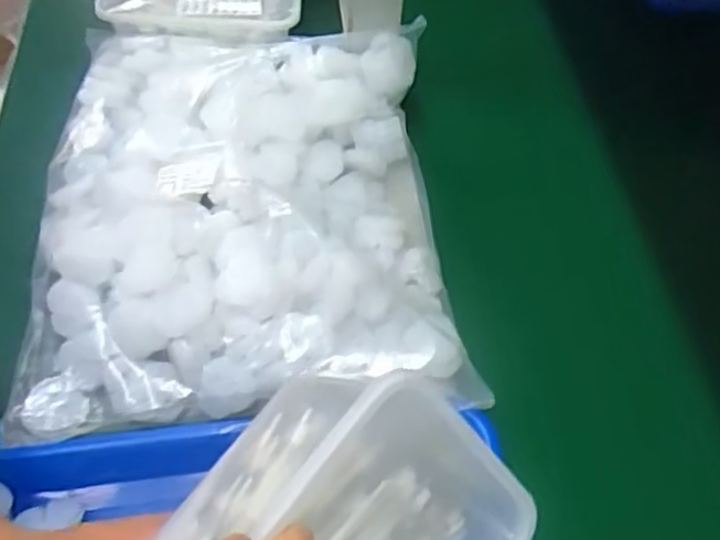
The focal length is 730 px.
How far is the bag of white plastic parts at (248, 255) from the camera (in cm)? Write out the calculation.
Edge pixels: (10, 394), (492, 394)
Actual span ≈ 35.2 cm
Span in pixels = 492 − 10 = 482 px
Distance from the camera = focal length × actual span / span in pixels = 730 × 35.2 / 482 = 53.3 cm
